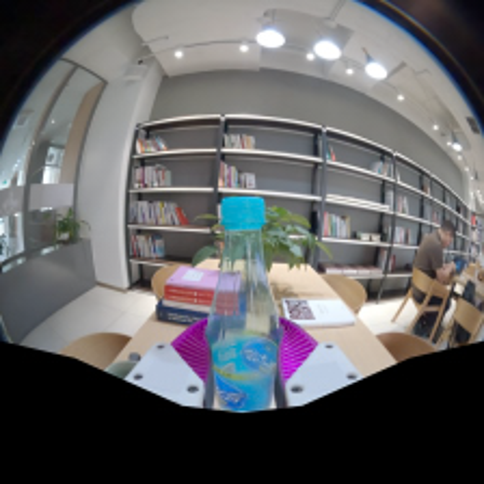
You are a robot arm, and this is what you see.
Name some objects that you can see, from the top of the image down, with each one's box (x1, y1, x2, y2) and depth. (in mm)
- wooden chair: [151, 264, 188, 300]; 830 mm
- wooden chair: [322, 274, 367, 313]; 923 mm
- white book: [281, 298, 354, 326]; 544 mm
- dark blue book: [156, 300, 207, 324]; 468 mm

